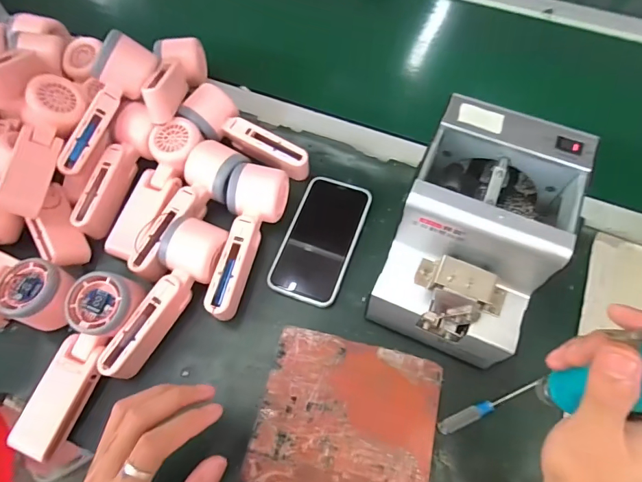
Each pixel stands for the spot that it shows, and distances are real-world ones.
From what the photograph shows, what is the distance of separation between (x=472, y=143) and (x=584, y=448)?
0.766ft

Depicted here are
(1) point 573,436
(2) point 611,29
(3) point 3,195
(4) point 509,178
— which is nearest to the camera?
(1) point 573,436

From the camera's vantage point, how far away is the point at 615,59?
726 millimetres

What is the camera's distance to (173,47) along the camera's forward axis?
52.0 centimetres

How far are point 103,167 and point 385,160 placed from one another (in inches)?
12.62

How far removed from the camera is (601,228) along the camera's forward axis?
0.462 metres

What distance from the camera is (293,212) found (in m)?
0.475

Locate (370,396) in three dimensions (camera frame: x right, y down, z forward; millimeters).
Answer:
(42, 133, 359)

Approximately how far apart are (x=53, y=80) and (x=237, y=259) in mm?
292

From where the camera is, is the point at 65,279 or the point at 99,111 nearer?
the point at 65,279

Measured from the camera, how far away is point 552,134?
33.8 cm

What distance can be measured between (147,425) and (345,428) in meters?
0.154

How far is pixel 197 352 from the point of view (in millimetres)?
419

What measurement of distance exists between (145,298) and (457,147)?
0.318 meters

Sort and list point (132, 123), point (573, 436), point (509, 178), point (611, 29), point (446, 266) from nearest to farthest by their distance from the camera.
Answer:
1. point (573, 436)
2. point (446, 266)
3. point (509, 178)
4. point (132, 123)
5. point (611, 29)

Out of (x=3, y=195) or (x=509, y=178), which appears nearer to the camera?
(x=509, y=178)

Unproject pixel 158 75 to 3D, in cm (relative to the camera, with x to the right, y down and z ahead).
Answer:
(-18.2, -18.5, 47.0)

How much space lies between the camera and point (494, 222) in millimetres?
311

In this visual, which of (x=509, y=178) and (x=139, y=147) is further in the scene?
(x=139, y=147)

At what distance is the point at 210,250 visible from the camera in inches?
16.42

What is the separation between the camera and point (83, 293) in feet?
1.283

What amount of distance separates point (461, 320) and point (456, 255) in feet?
0.181

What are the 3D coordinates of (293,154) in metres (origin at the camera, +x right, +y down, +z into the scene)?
(-0.031, -0.097, 0.470)
